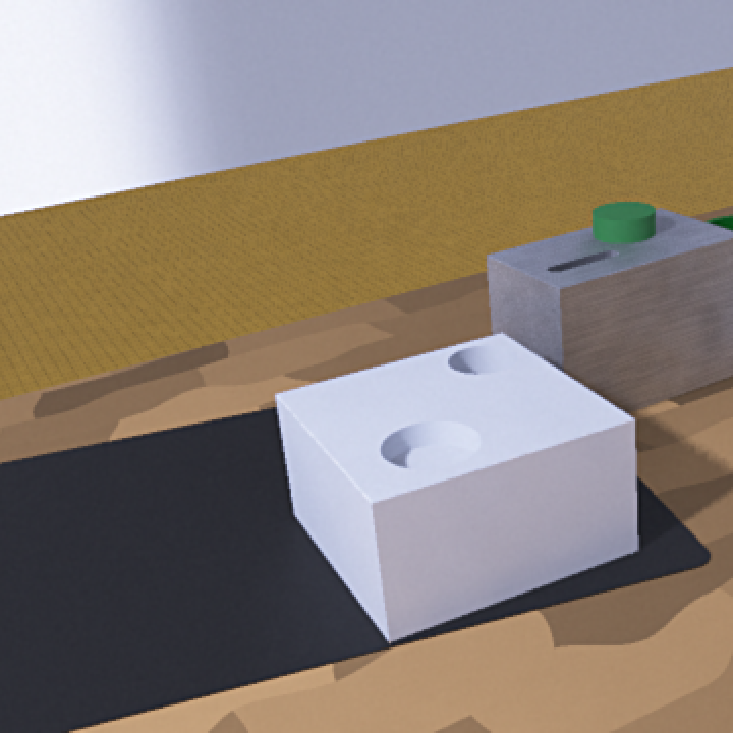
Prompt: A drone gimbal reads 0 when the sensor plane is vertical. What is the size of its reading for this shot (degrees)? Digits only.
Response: 24

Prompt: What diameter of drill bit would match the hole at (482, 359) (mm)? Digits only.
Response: 28

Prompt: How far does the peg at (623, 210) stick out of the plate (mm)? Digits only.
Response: 11

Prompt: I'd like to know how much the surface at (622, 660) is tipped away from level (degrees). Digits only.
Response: 0

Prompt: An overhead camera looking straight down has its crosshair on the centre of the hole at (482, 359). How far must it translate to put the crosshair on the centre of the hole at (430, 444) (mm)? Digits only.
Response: 72

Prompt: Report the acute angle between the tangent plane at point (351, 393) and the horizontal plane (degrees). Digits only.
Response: 0

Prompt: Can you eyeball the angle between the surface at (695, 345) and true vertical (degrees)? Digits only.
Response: 0

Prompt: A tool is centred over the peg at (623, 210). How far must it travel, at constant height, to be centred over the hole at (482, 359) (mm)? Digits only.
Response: 121

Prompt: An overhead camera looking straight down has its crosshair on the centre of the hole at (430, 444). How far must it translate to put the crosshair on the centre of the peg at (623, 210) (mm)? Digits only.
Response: 190

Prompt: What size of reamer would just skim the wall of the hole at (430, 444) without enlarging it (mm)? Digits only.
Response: 35

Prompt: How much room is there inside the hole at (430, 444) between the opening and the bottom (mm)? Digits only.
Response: 10

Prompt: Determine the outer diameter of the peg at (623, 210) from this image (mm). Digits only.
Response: 29

